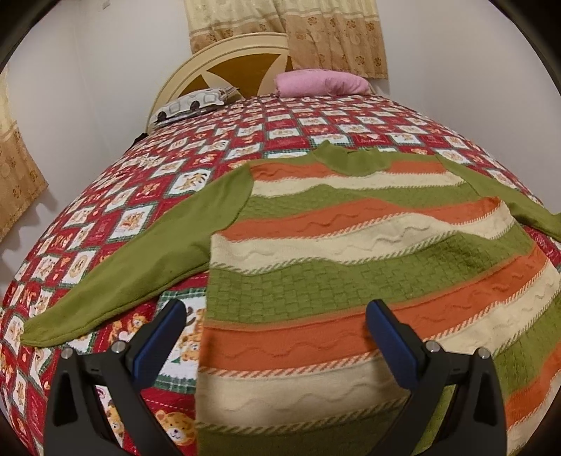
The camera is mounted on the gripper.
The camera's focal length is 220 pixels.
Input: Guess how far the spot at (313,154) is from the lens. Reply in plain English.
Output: Its depth is about 34.1cm.
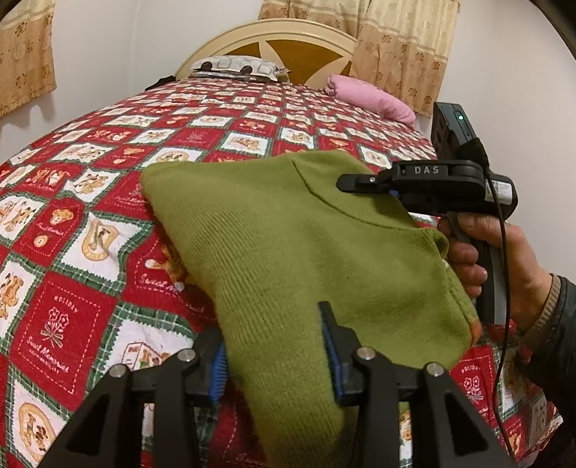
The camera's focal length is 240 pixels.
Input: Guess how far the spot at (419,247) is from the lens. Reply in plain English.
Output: Its depth is about 16.4cm.
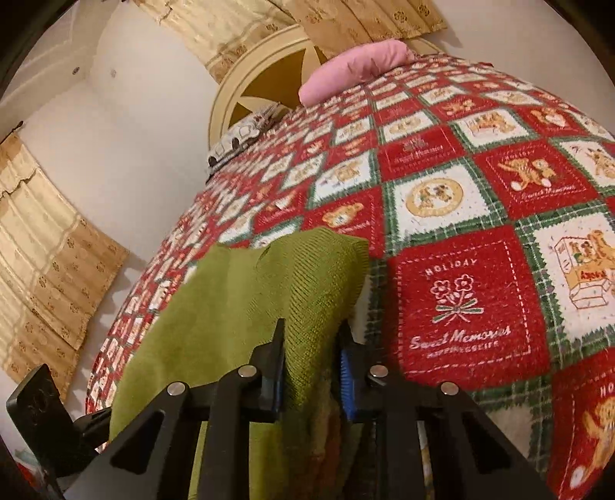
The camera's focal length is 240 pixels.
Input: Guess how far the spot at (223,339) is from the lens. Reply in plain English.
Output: Its depth is about 15.8cm.
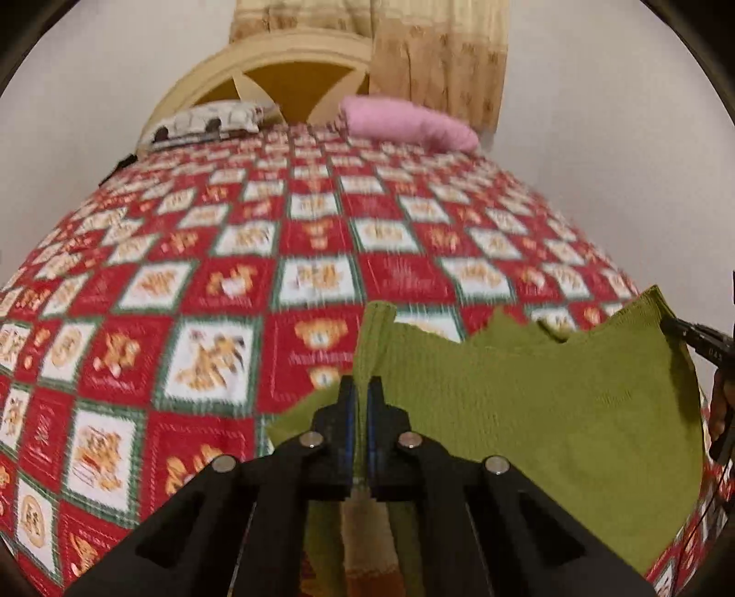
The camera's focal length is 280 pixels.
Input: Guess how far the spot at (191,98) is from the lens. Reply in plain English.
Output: Its depth is about 95.1cm.
